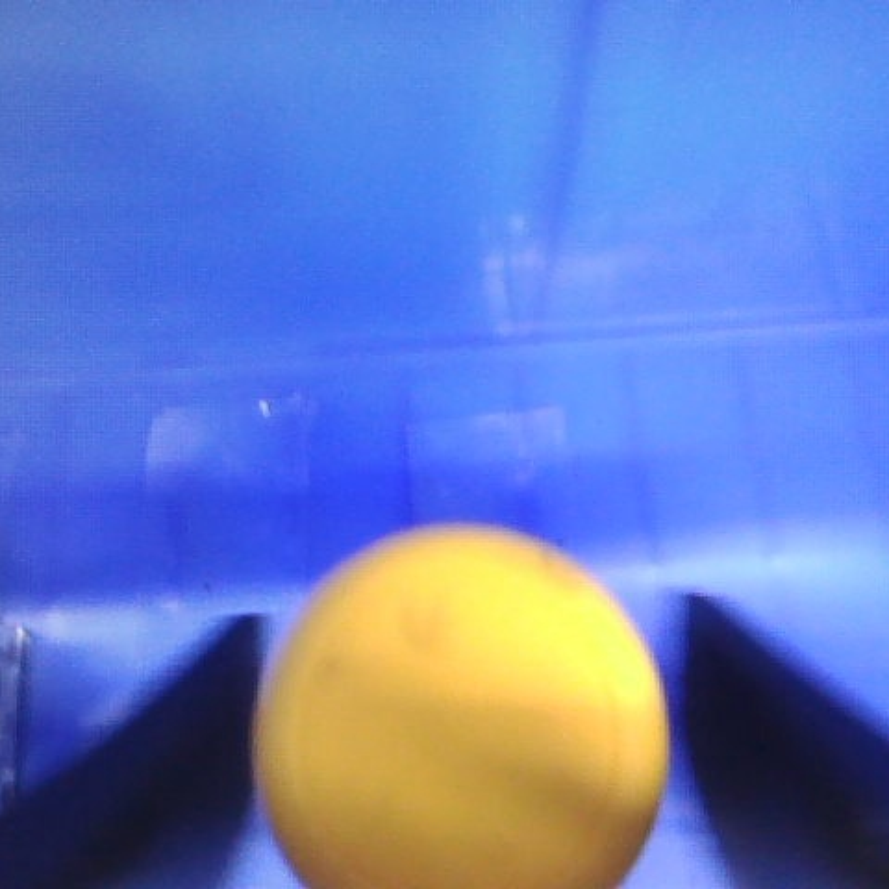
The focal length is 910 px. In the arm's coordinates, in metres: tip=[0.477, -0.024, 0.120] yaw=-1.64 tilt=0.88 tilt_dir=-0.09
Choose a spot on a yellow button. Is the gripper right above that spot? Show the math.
Yellow button: at (463, 715)
Going straight down, the gripper lands at: (476, 673)
Offset right in the picture ≈ -0.002 m
Offset up in the picture ≈ -0.011 m
Picture right, in the arm's axes = (cos(yaw), sin(yaw)) = (cos(-1.64), sin(-1.64)) = (-0.069, -0.998)
Picture up, in the arm's axes = (-sin(yaw), cos(yaw)) = (0.998, -0.069)
Move = offset right * picture right + offset up * picture up = -0.002 * (-0.069, -0.998) + (-0.011) * (0.998, -0.069) = (-0.011, 0.003) m
Target = tip + move = (0.477, -0.024) + (-0.011, 0.003) = (0.466, -0.021) m
Distance to move = sqrt((-0.011)^2 + 0.003^2) = 0.011 m
Lined up (within 0.02 m)? 0.011 < 0.02, so yes
